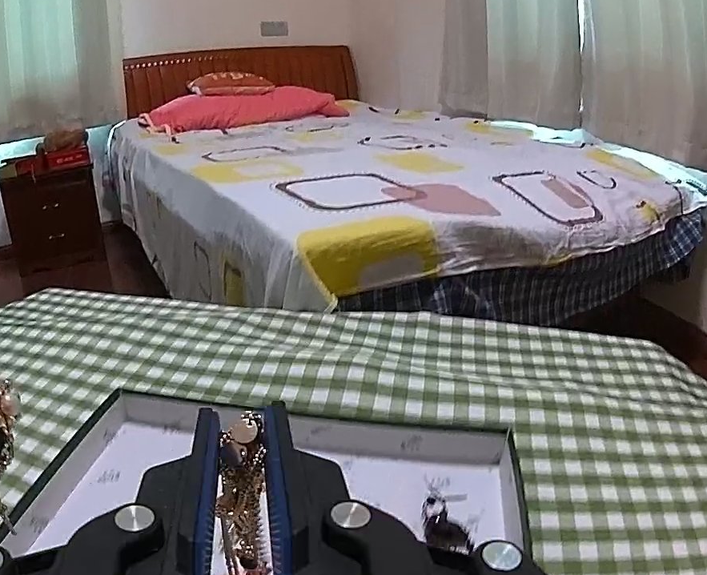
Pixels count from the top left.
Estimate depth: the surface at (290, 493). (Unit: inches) 3.3 inches.
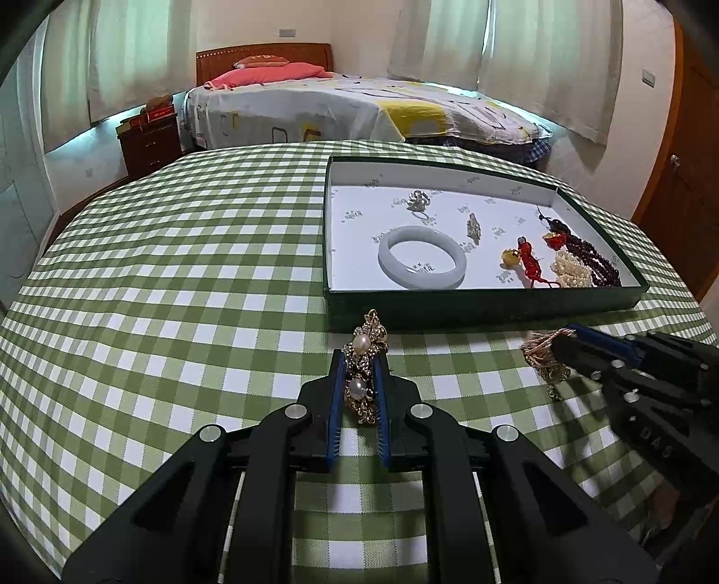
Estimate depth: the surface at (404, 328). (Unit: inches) 6.4 inches.
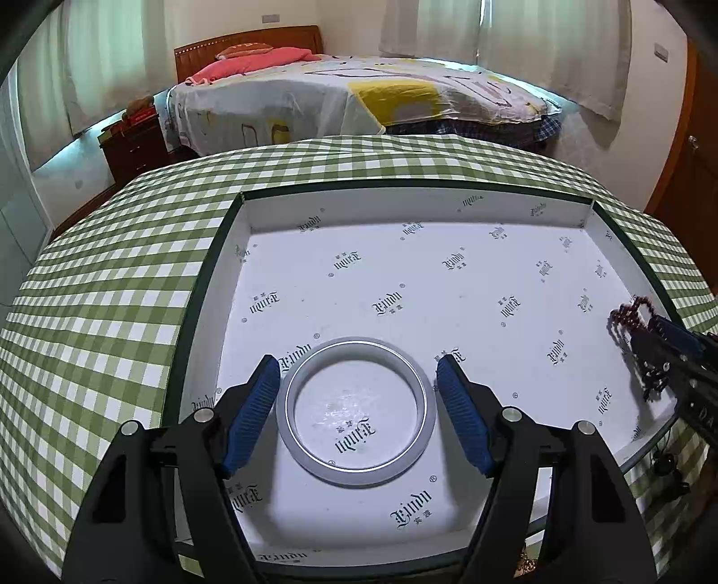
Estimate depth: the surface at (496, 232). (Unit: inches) 7.9 inches.
